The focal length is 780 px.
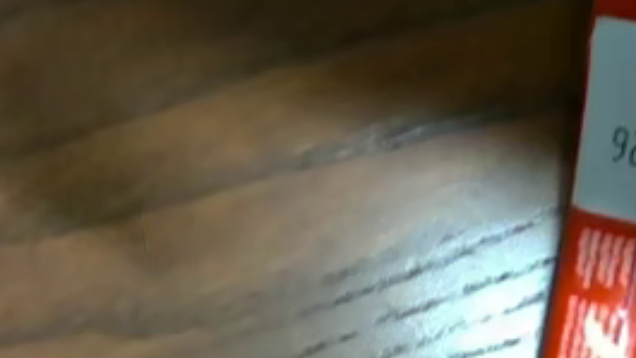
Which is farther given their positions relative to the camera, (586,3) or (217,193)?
(217,193)

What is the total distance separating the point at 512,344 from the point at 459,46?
4.6 cm

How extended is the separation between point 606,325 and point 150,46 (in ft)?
0.25

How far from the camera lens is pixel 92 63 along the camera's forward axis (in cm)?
11.9

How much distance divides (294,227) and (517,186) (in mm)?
34

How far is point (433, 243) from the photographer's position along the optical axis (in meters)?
0.11

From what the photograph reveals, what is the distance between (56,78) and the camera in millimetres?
121

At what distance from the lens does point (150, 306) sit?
0.13 m

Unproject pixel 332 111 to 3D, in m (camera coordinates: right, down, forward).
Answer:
(0.003, -0.009, 0.112)

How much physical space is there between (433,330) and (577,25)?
50 millimetres

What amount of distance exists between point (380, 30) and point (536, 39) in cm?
2.1

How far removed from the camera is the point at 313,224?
4.66 inches

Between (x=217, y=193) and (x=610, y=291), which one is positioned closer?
(x=610, y=291)

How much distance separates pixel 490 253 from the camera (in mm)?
113

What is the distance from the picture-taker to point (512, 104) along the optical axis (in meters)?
0.10

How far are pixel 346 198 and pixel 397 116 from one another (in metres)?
0.01

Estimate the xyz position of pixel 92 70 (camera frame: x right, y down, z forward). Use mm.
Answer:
(-32, -15, 120)

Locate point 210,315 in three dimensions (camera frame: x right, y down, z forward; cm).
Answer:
(-1.7, 2.2, 12.8)

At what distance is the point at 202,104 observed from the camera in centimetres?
11.7

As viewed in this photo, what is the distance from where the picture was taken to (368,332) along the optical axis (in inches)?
4.80
